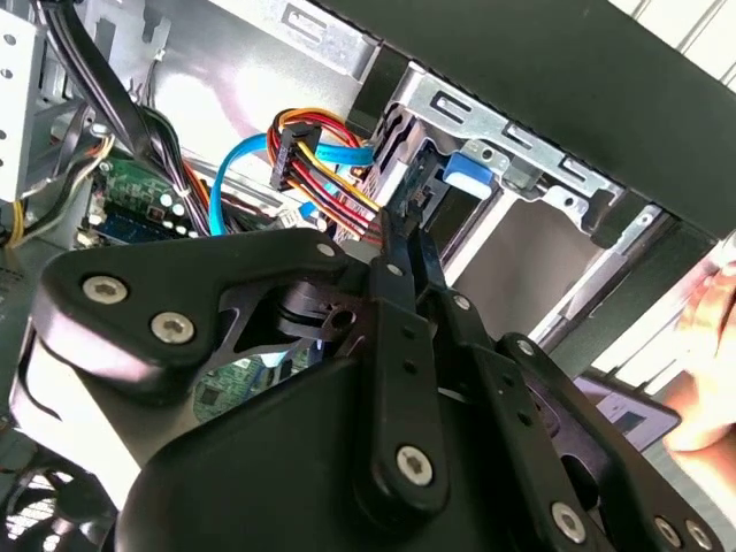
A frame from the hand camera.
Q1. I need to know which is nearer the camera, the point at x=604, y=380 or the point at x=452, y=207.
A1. point at x=452, y=207

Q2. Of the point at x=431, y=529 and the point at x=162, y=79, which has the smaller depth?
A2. point at x=431, y=529

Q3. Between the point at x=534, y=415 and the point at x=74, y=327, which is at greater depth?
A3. point at x=534, y=415

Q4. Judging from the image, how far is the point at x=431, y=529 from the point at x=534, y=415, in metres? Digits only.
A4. 0.033

